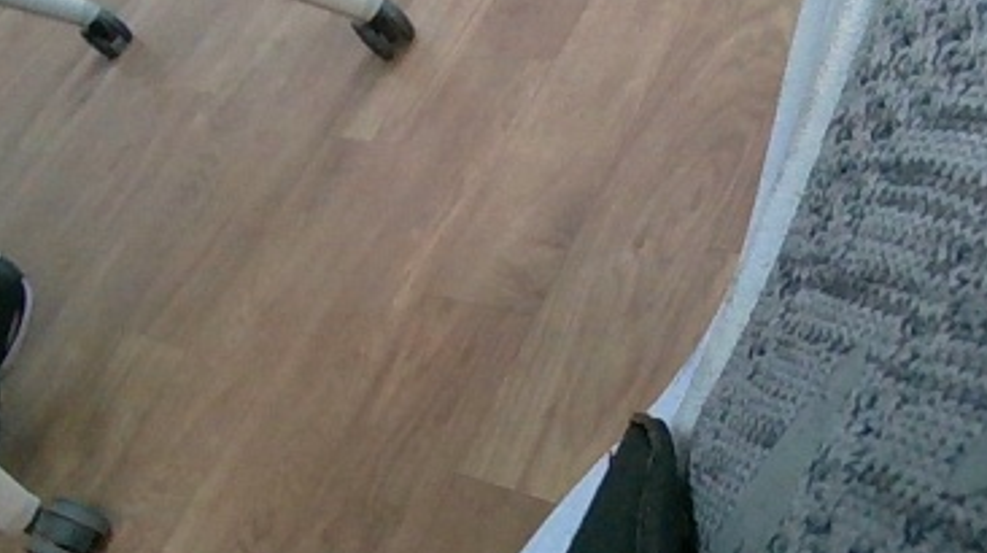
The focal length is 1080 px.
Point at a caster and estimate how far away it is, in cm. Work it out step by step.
Position in the image: (71, 530)
Opposite edges: (34, 518), (101, 551)
Size in the image = sqrt((101 - 34)^2 + (551 - 518)^2) = 75 px
Actual size: about 5.2 cm
Depth = focal length * actual size / size in the image = 1080 * 5.2 / 75 = 74.9 cm
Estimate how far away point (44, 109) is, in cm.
121.8
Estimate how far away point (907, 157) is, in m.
0.08
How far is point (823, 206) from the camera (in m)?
0.09
